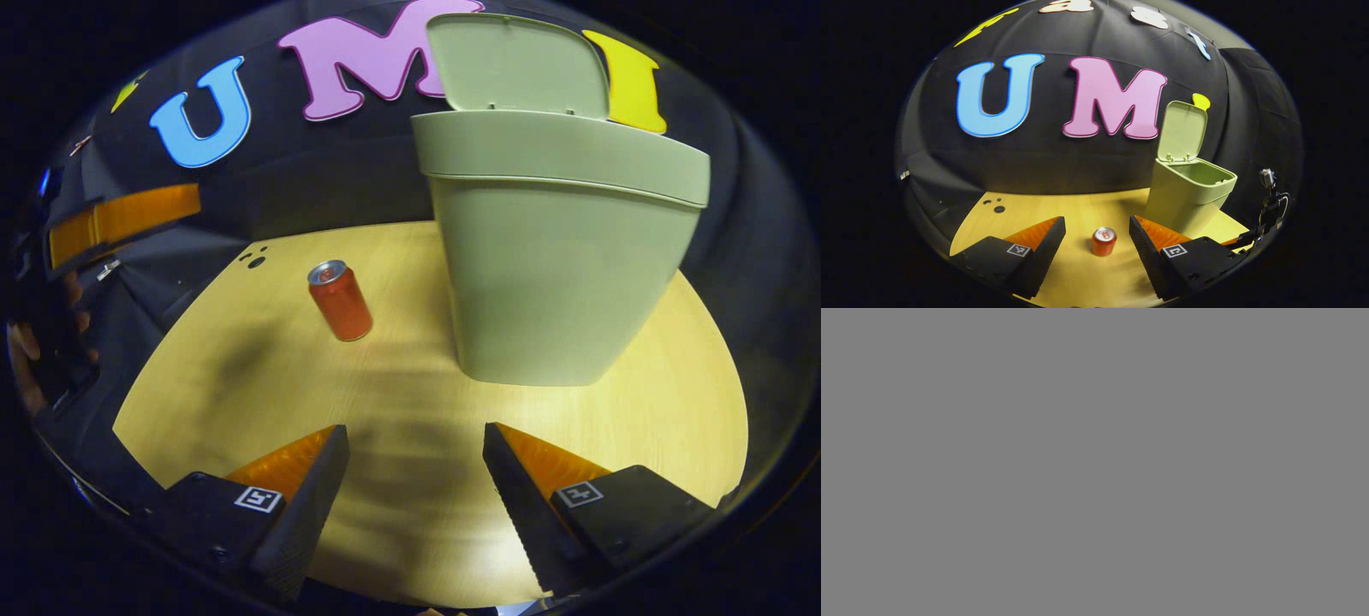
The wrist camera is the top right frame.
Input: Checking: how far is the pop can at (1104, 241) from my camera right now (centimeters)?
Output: around 25.7 cm
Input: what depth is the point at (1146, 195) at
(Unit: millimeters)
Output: around 627 mm
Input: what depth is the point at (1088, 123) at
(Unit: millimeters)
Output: around 429 mm
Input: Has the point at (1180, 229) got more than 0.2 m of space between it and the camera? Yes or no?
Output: yes
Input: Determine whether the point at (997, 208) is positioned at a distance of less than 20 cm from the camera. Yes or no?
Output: no
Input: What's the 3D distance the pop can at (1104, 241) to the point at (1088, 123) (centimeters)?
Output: around 38.5 cm
